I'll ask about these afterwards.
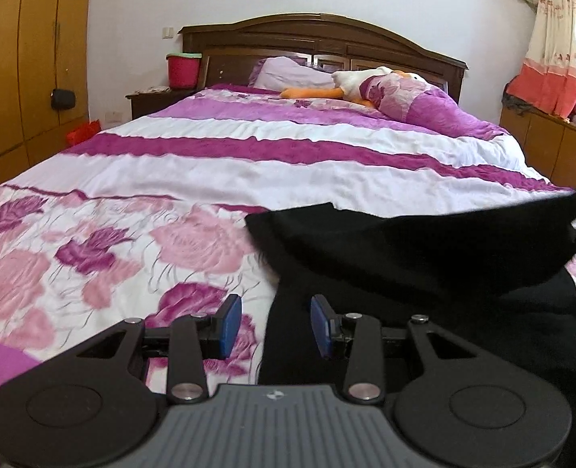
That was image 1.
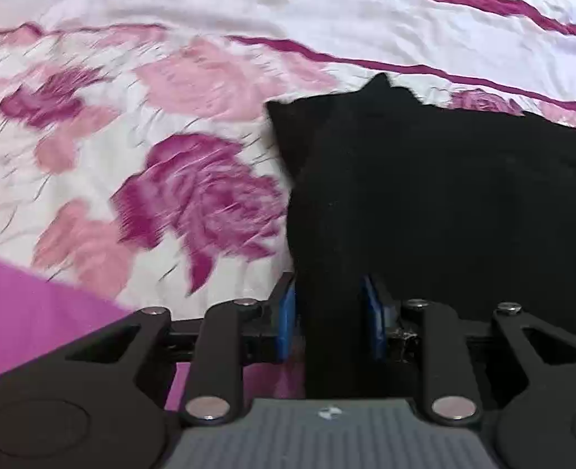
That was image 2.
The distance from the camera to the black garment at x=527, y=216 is 0.6 ft.
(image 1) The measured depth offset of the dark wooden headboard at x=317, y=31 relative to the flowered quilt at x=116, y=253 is 4.9 ft.
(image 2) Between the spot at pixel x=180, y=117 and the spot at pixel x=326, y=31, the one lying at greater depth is the spot at pixel x=326, y=31.
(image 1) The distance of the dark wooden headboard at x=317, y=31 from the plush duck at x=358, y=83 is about 2.5 ft.
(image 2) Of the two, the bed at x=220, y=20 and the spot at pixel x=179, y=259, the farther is the bed at x=220, y=20.
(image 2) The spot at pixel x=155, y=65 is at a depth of 1.0 ft.
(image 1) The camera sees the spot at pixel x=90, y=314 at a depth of 0.7 ft.
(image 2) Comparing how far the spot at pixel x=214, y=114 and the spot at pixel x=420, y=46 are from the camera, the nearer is the spot at pixel x=214, y=114.
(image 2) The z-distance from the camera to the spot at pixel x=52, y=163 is 0.7 ft.
